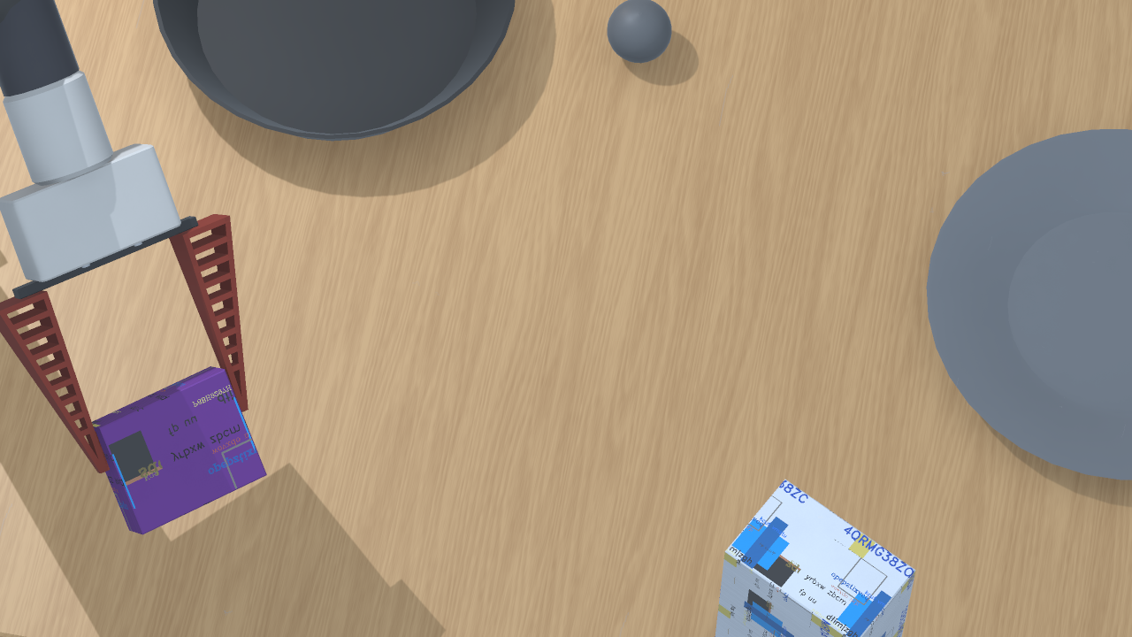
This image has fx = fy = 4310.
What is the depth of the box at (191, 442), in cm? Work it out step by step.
Physical size ≈ 8.8 cm
Opposite edges: (109, 481), (244, 418)
Size in pixels = √((244 - 109)² + (481 - 418)²) = 149 px
Depth = focal length · physical size / size in pixels = 4310 · 8.8 / 149 = 254.6 cm
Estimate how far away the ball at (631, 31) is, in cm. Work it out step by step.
Physical size ≈ 4.1 cm
Opposite edges: (608, 31), (670, 31)
Size in pixels = 670 - 608 = 62 px
Depth = focal length · physical size / size in pixels = 4310 · 4.1 / 62 = 285.0 cm
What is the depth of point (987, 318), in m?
2.767
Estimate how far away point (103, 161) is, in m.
2.487
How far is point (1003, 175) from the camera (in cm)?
280.5
